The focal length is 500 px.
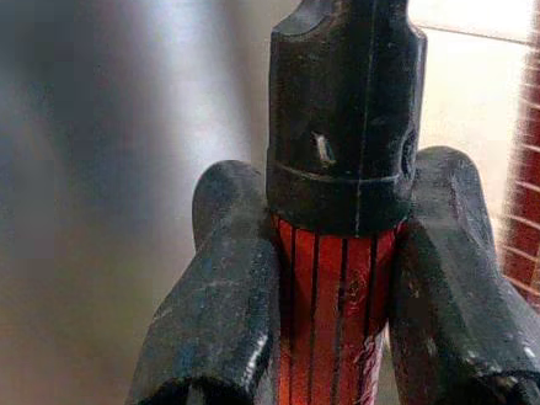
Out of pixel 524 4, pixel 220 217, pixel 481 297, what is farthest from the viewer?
pixel 524 4

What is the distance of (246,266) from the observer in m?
0.069

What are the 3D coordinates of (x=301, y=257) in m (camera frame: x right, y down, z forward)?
(0.005, 0.008, 0.076)

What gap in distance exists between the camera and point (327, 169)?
6.8 centimetres

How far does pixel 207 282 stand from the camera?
6.6 cm

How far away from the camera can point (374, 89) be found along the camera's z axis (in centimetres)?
6.3

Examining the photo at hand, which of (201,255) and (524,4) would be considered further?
(524,4)

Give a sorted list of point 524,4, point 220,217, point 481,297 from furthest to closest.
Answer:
point 524,4 > point 220,217 > point 481,297

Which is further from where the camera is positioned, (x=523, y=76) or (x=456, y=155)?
(x=523, y=76)

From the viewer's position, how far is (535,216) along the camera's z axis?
0.598 m

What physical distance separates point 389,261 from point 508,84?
578 mm

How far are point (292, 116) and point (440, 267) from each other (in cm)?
2.9

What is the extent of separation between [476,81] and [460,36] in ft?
0.199

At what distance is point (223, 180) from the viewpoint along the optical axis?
0.097 metres

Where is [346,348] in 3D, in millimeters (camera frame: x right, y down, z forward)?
(13, 24, 84)

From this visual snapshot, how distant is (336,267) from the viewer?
0.075m

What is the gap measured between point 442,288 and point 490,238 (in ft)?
0.066

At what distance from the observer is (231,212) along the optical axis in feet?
0.271

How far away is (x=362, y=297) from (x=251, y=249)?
20mm

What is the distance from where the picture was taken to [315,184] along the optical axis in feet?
0.228

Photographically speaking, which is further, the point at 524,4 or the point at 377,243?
the point at 524,4

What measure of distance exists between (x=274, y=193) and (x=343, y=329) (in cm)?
2.5

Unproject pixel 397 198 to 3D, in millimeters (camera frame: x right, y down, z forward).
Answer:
(19, -1, 72)
